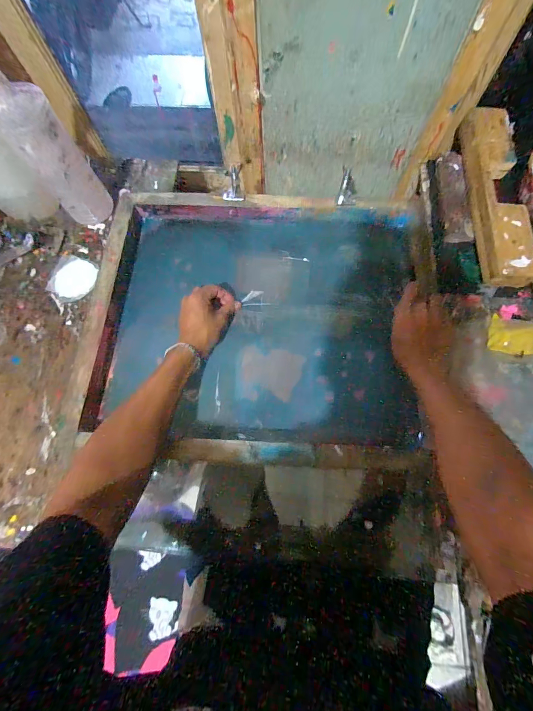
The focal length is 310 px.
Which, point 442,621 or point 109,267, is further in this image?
point 109,267

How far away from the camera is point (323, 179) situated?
0.667 m

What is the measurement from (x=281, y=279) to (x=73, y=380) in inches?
14.57

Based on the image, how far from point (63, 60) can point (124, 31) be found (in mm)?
544

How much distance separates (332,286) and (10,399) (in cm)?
56.7

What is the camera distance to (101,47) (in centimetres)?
166.8

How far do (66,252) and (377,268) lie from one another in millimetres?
577

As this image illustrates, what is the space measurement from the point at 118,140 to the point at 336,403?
1.033m

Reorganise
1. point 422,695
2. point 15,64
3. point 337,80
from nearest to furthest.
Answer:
1. point 422,695
2. point 337,80
3. point 15,64

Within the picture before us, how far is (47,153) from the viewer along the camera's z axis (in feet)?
1.523

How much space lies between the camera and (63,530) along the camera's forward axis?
0.282 meters

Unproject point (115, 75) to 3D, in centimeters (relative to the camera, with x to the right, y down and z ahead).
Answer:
(-86.2, -161.3, 174.9)

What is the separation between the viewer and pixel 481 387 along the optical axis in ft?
1.632

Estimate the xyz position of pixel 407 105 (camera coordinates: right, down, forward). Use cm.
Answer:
(24.1, -42.8, 51.4)

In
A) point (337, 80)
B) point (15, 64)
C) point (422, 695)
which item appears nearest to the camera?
point (422, 695)

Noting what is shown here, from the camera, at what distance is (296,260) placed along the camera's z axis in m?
0.568

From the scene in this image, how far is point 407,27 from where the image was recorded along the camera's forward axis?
42.0cm

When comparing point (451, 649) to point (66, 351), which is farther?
point (66, 351)

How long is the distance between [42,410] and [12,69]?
2.064 ft

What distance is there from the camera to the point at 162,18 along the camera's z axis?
1.941 m

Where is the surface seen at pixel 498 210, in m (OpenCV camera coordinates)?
(0.382, -0.240, 0.497)

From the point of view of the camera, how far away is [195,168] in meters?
0.765

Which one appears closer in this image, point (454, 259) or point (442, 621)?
point (442, 621)
